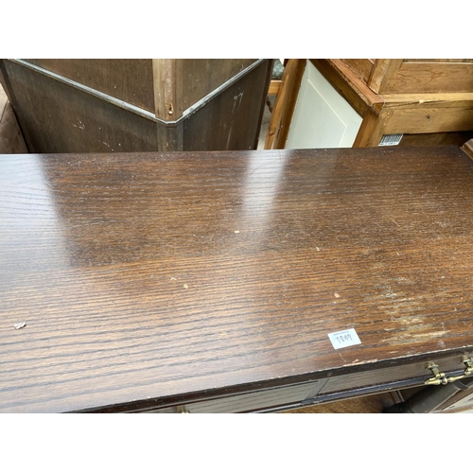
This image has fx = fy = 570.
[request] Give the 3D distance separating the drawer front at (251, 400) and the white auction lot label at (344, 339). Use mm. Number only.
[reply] 164
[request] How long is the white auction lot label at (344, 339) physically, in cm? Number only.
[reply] 3.8
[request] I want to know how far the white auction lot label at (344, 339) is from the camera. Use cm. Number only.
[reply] 75.8
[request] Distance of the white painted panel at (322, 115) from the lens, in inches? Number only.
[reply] 60.5
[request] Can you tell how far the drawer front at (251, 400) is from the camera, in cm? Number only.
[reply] 80.8
